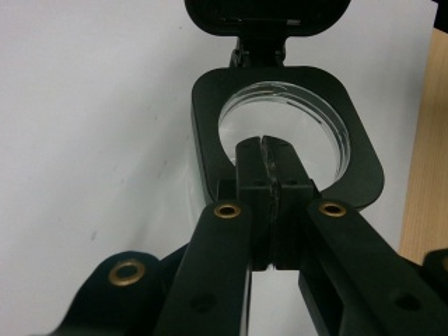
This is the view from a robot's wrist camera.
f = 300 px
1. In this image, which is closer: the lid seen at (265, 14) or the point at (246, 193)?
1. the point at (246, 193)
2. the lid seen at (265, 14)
1. the point at (246, 193)
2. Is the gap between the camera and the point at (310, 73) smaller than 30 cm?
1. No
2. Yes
2. Yes
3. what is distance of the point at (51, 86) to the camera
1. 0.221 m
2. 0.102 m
1. 0.221 m
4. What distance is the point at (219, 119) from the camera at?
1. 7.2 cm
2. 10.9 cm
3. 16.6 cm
2. 10.9 cm
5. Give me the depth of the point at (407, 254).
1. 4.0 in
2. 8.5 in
2. 8.5 in
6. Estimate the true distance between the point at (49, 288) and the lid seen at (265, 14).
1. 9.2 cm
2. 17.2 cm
2. 17.2 cm
